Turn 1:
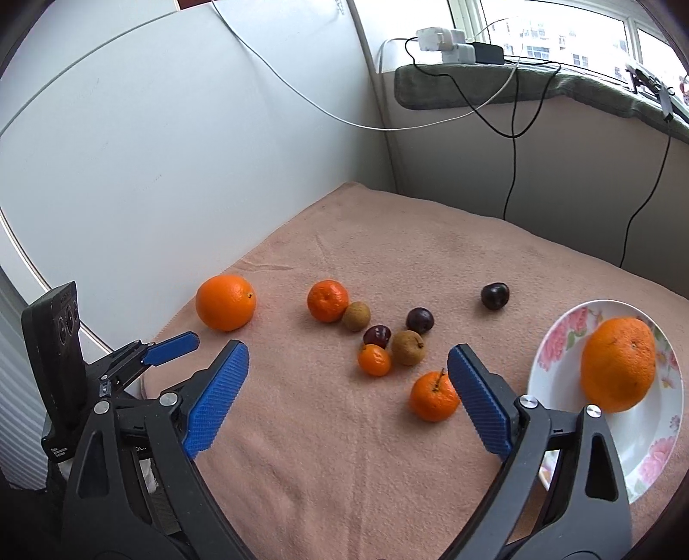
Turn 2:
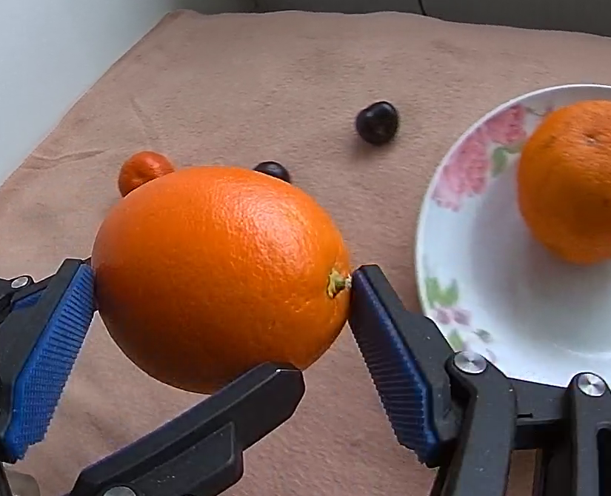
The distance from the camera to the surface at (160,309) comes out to 10 cm.
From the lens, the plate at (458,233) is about 21 cm away.
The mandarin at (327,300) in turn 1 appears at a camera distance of 25 cm.
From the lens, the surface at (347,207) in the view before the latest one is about 41 cm away.
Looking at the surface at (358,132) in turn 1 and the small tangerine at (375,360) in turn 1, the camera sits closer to the small tangerine at (375,360) in turn 1.
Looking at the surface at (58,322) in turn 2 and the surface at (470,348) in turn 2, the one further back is the surface at (470,348) in turn 2.
